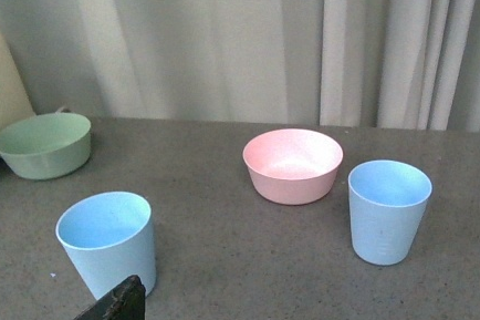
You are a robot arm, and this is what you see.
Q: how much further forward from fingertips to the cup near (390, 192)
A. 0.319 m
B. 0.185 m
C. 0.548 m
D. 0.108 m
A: A. 0.319 m
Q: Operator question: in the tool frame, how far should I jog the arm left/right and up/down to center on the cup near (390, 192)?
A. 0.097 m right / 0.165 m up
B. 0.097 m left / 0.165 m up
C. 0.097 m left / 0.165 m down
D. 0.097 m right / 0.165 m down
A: D. 0.097 m right / 0.165 m down
